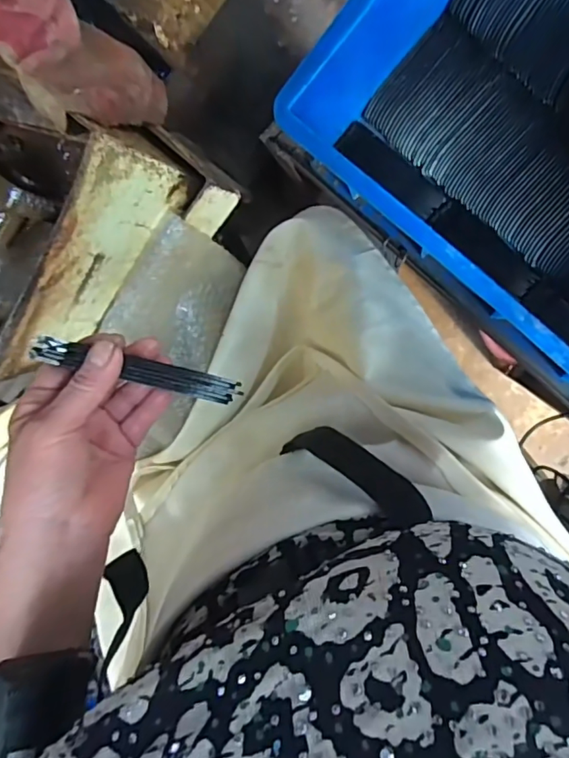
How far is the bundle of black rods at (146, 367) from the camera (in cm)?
32.4
